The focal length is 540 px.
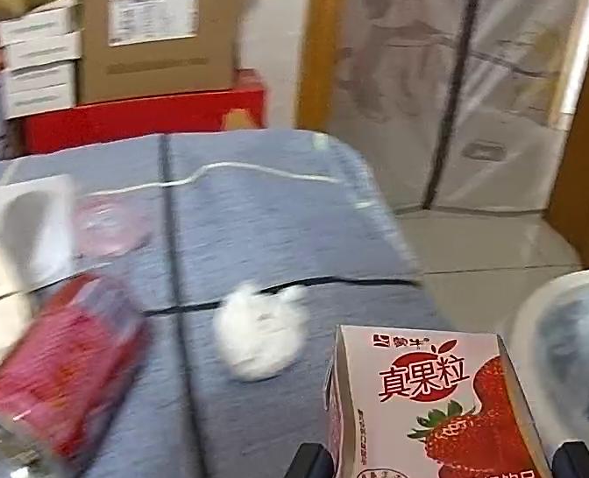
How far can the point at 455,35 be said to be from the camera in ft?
4.193

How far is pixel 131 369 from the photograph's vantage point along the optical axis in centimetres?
22.8

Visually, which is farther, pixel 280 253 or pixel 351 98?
pixel 351 98

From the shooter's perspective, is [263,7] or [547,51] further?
[547,51]

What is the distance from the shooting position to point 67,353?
0.635ft

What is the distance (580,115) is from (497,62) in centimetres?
29.4

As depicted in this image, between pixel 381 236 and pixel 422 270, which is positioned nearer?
pixel 381 236

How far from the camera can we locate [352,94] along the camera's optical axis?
1333mm

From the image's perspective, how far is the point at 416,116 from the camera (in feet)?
4.561

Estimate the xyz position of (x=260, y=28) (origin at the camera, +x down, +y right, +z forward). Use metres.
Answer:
(-0.389, -0.081, 0.952)

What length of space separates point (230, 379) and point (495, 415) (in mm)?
148

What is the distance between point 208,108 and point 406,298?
625 millimetres

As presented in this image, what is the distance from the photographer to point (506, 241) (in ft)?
4.731

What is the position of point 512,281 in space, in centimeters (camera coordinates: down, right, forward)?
(10.2, 54.4, 127.1)

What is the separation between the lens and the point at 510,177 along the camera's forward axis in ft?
4.998

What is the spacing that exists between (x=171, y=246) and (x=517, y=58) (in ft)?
4.226

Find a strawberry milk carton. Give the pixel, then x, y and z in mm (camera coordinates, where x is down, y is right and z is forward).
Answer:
(439,438), at (46, 32, 114)

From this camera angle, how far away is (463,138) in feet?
4.724
